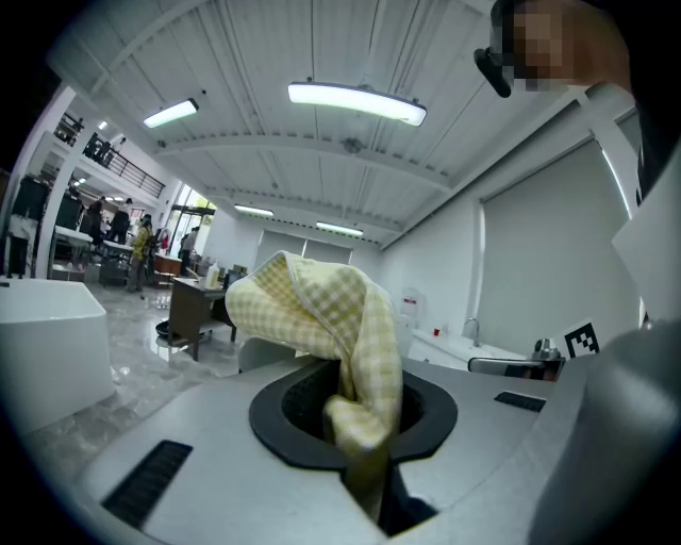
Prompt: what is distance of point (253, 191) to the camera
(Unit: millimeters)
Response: That's 3402 millimeters.

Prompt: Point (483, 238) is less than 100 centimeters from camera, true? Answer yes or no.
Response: no

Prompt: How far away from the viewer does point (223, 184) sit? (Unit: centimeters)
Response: Roughly 316.9 centimeters.

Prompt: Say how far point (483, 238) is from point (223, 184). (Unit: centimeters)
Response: roughly 524.3 centimeters

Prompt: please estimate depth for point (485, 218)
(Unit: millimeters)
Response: Approximately 1574 millimeters.

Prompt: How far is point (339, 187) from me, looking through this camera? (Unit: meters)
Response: It's roughly 2.821 meters from the lens.

